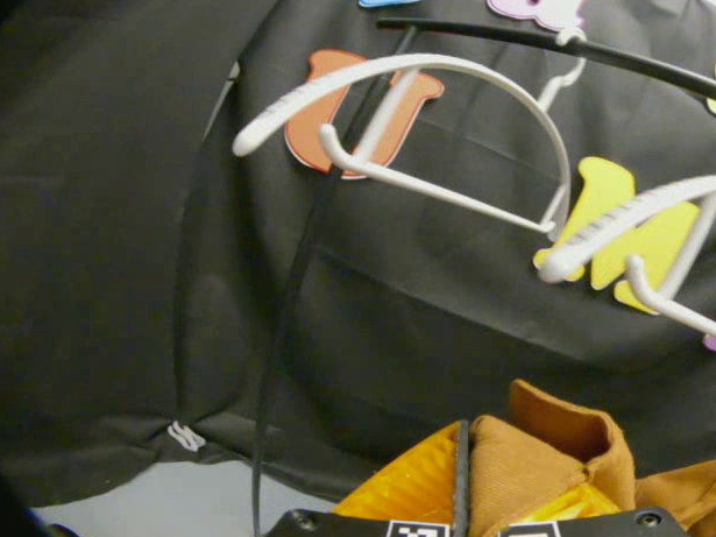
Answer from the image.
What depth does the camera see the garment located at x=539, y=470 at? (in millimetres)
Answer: I'd estimate 82mm.
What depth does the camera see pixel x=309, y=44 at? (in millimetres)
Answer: I'd estimate 671mm.
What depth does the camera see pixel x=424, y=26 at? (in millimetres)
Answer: I'd estimate 291mm.
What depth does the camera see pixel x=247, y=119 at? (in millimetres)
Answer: I'd estimate 728mm.
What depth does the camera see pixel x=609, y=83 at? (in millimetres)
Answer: I'd estimate 528mm.
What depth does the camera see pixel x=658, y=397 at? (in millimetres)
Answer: I'd estimate 577mm.
